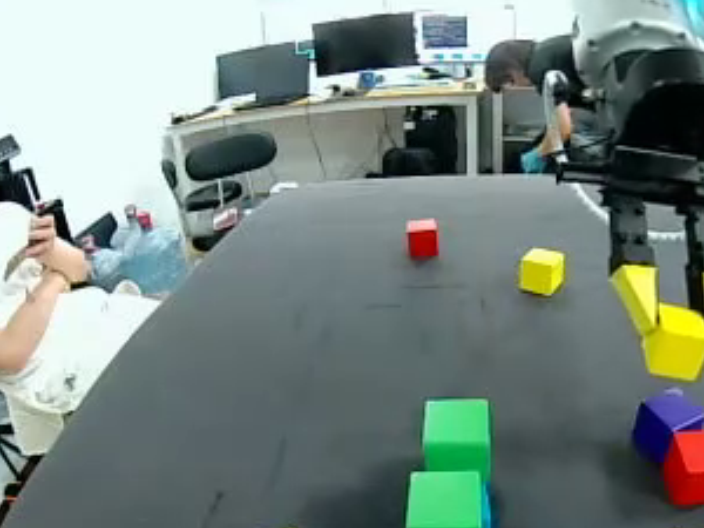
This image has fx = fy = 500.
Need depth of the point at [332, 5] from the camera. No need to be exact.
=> The camera is 10 ft from the point at [332, 5].
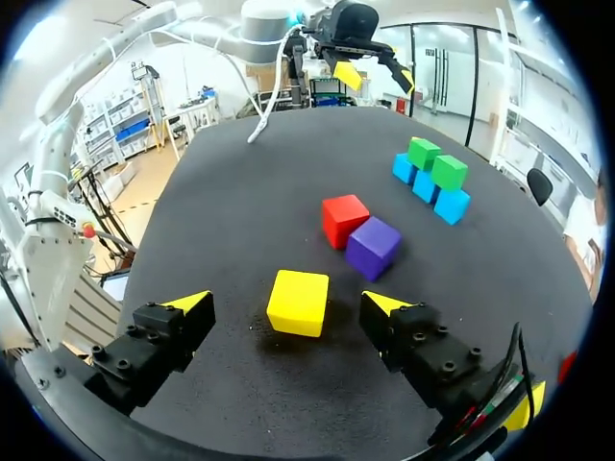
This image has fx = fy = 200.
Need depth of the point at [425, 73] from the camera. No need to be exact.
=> The camera is 9 ft from the point at [425, 73].
